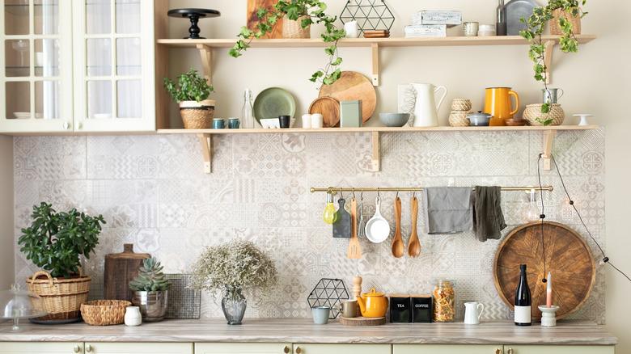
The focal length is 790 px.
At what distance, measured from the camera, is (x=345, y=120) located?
3.69 metres

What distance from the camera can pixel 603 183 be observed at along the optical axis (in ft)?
12.5

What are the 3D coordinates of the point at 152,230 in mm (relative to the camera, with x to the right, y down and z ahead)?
(-815, 269, 3926)

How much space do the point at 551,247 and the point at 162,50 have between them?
210 centimetres

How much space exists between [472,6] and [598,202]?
3.72 feet

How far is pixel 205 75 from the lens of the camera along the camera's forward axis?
3861mm

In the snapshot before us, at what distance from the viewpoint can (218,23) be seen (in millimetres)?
3912

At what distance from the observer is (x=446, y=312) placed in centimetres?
370

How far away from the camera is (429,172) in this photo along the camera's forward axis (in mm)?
3846

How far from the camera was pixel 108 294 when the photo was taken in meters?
3.86

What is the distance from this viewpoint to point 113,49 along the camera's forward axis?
3.64 meters

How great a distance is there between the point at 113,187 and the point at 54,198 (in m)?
0.31

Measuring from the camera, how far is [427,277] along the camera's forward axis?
3.84 metres

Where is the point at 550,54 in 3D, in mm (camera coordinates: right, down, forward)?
(1122, -585, 3752)

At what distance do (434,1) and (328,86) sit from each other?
0.66m

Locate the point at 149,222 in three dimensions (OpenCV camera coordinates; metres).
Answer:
(-0.83, 0.23, 3.93)

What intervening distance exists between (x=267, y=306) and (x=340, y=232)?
1.71 feet

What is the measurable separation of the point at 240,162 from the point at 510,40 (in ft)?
4.67
